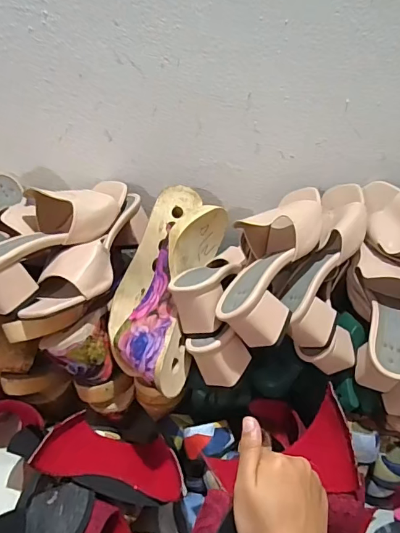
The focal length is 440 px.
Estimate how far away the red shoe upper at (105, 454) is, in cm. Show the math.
Opposite edges: (36, 448), (183, 482)
True span ~ 17.8 cm
Span in the image = sqrt((183 - 36)**2 + (482 - 448)**2) = 151 px
Distance from the camera = focal length * true span / span in the image = 440 * 17.8 / 151 = 51.9 cm
